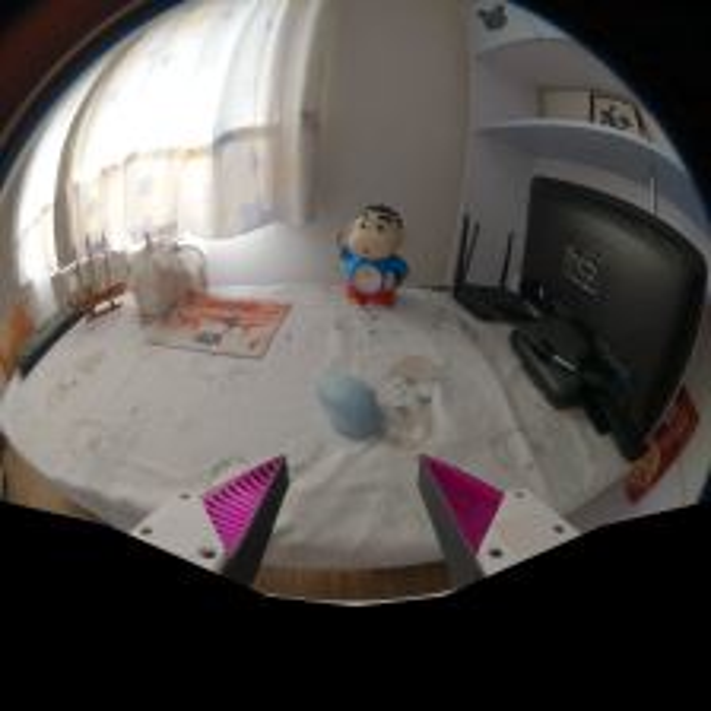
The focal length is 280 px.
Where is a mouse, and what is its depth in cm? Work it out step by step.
Location: (350, 407)
Opposite edges: (336, 377), (365, 433)
Size in the image = √((365 - 336)² + (433 - 377)²) = 63 px
Physical size ≈ 7.9 cm
Distance from the camera = focal length · physical size / size in the image = 280 · 7.9 / 63 = 35.1 cm
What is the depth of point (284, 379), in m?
0.393
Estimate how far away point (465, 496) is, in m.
0.102
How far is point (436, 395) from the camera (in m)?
0.392
